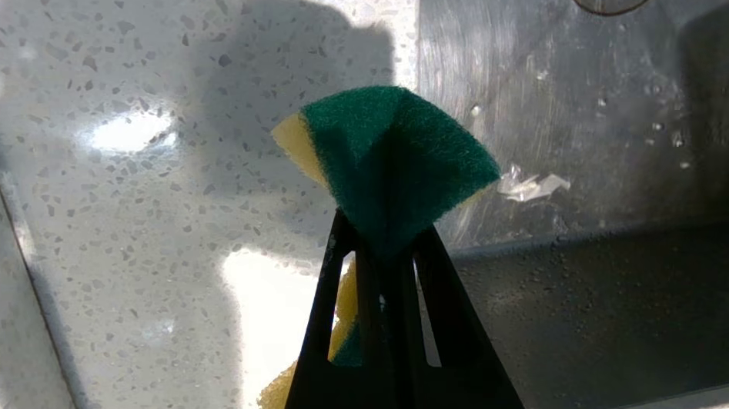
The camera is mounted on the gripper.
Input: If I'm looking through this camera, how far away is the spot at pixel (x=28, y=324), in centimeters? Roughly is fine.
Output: I'd say 18 centimeters.
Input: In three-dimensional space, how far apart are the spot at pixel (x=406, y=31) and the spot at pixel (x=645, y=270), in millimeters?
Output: It comes to 388 millimeters.
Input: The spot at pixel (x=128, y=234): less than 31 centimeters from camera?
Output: Yes
